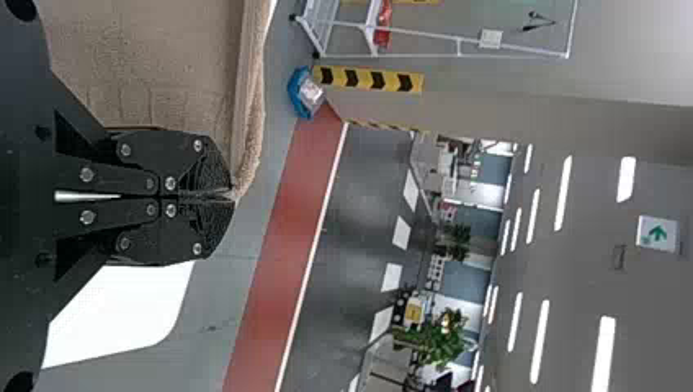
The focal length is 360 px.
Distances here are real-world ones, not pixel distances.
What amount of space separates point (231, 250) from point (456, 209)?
14561 mm

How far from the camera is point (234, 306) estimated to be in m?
2.162

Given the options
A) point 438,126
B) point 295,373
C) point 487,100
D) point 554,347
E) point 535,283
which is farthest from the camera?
point 535,283

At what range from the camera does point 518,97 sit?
2122mm

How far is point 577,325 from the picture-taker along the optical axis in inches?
163.61

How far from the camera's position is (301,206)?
9.209ft

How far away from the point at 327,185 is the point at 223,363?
1639 millimetres

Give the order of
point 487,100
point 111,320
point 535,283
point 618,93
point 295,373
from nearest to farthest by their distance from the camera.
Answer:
point 111,320
point 618,93
point 487,100
point 295,373
point 535,283

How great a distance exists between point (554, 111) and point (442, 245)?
13.762 meters

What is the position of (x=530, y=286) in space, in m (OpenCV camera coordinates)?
(3.580, 1.850, 7.077)

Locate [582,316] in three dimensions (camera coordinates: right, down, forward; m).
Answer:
(2.668, 1.407, 4.065)

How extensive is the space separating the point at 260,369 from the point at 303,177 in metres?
1.492

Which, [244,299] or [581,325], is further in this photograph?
[581,325]

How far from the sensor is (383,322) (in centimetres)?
750.4

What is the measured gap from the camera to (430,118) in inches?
106.23

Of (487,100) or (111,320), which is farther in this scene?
(487,100)

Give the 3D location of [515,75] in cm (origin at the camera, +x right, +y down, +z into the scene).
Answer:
(97.6, -70.7, 210.2)

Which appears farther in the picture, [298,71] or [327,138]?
[327,138]

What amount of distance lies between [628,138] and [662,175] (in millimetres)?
1084

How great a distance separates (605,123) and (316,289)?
2.665 meters

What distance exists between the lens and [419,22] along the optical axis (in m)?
2.392

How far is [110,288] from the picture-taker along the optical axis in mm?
469

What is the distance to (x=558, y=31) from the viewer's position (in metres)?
2.084
